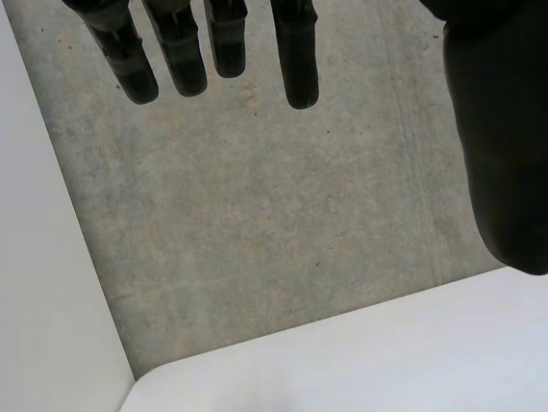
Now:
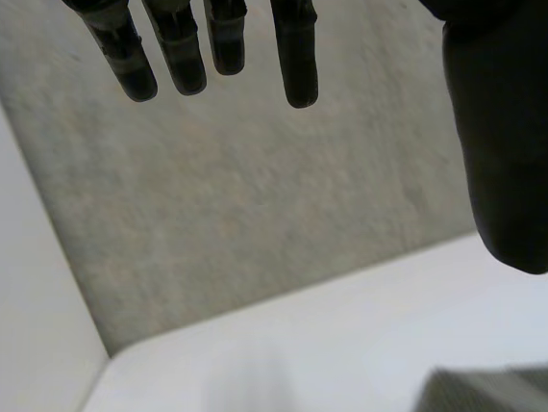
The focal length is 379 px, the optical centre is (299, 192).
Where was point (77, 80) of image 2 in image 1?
[117, 107]
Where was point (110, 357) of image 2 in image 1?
[135, 378]
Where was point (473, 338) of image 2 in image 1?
[509, 382]
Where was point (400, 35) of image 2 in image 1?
[432, 65]
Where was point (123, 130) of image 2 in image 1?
[158, 155]
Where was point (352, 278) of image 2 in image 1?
[379, 309]
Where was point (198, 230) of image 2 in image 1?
[226, 255]
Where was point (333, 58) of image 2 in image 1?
[364, 87]
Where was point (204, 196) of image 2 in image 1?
[233, 221]
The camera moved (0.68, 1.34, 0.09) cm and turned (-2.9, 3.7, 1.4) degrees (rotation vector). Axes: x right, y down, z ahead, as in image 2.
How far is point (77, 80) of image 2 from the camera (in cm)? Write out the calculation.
Match in image 1: (117, 107)
Lens distortion: small
Without the rotation = (117, 107) rotated by (2.9, -3.7, -1.4) degrees = (81, 88)
Disparity in y = 88 - 80 = 8 px, too small to triangulate
Depth ≈ 56.9 cm
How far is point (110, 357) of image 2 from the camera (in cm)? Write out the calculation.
Match in image 1: (135, 378)
Lens distortion: small
Without the rotation = (135, 378) rotated by (2.9, -3.7, -1.4) degrees = (114, 364)
Disparity in y = 364 - 357 = 7 px, too small to triangulate
Depth ≈ 63.8 cm
